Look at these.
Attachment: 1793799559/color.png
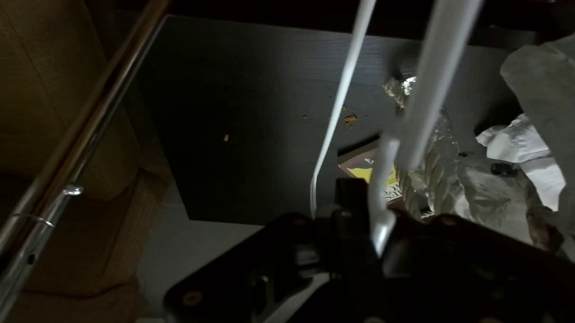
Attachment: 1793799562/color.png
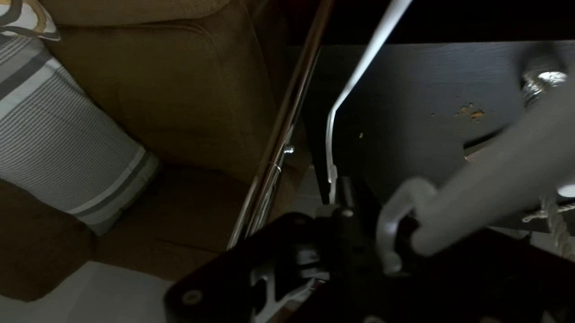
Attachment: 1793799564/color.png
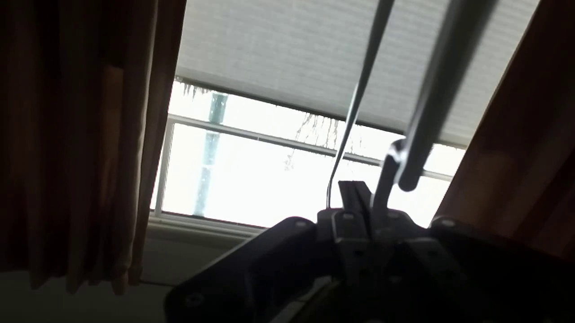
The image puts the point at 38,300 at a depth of 111.9 cm.
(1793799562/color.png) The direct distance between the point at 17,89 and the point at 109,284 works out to 67.5 cm.
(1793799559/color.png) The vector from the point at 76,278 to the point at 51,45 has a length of 47.8 cm.
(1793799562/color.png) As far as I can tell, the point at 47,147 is 87.1 cm from the camera.
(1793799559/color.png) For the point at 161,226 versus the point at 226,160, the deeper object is the point at 161,226.
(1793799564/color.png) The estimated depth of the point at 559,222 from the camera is 102.2 cm.
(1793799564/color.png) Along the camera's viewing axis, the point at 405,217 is 12.7 cm out.
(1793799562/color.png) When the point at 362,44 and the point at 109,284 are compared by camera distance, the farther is the point at 109,284.
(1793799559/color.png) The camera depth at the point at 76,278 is 70.7 cm.
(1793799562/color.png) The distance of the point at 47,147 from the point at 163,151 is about 28.9 cm.
